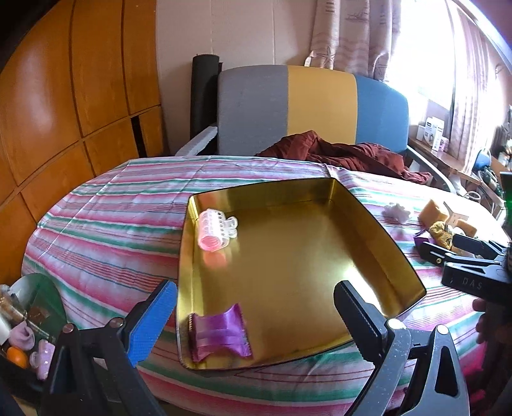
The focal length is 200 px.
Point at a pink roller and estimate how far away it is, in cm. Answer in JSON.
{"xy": [213, 229], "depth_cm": 28.5}
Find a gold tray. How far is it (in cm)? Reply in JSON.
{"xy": [368, 230], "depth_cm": 27.8}
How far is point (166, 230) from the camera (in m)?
0.336
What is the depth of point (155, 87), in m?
0.980
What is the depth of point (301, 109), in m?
0.870
